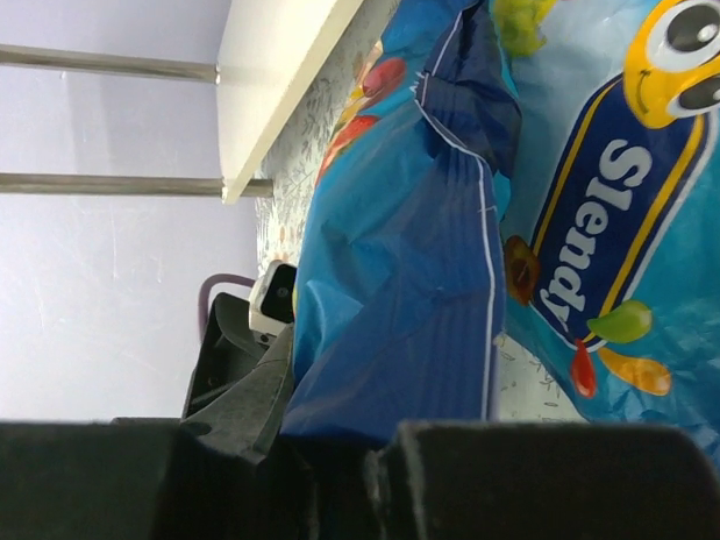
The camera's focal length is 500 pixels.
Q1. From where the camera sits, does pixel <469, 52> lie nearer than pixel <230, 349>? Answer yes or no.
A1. Yes.

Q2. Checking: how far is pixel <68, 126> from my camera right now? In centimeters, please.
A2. Around 69.9 centimeters.

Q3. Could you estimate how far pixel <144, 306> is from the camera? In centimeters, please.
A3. Around 73.5 centimeters.

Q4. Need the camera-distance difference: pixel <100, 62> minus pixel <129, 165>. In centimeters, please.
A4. Around -13.9 centimeters.

